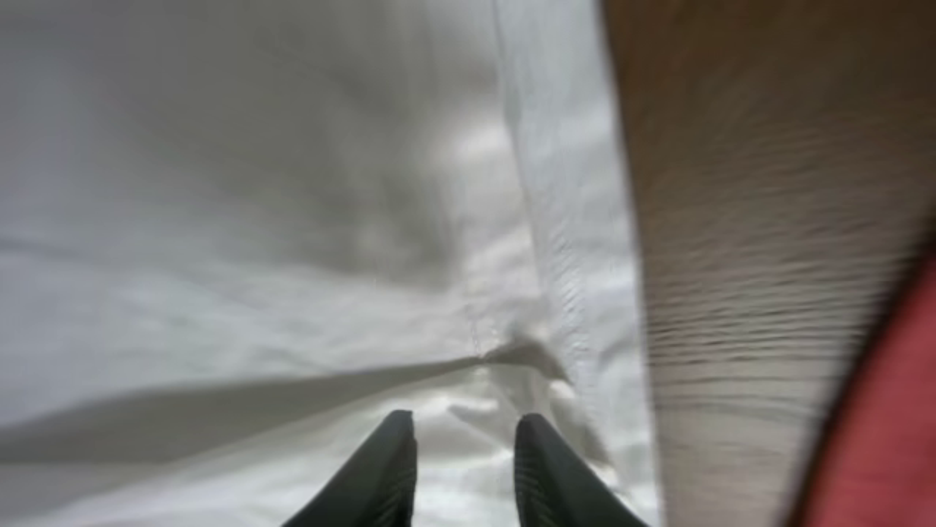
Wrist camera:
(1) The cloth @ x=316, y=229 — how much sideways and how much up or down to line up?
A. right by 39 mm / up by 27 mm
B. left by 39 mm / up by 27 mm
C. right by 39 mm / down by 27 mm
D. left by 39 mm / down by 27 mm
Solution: B
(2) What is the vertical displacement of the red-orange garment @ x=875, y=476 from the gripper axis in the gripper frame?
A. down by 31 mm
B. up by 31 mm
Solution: A
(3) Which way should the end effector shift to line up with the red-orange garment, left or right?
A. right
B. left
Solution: A
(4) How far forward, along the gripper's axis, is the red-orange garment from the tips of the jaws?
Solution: 18 mm
